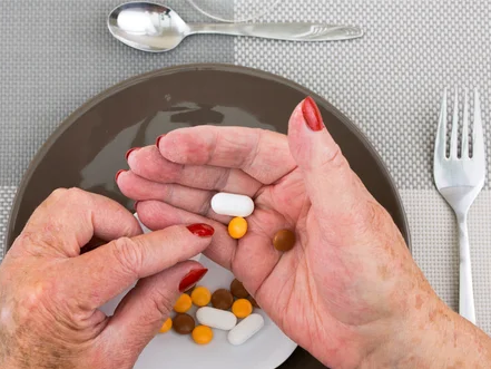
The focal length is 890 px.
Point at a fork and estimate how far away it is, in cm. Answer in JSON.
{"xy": [461, 181], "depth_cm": 53.2}
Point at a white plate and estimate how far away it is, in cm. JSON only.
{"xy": [213, 355], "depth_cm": 50.6}
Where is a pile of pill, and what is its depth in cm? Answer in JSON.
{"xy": [216, 314], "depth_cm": 50.7}
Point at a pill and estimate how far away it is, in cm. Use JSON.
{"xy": [232, 204], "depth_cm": 48.3}
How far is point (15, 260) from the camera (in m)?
0.45
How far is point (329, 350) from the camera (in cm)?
47.1
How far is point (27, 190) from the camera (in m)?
0.49
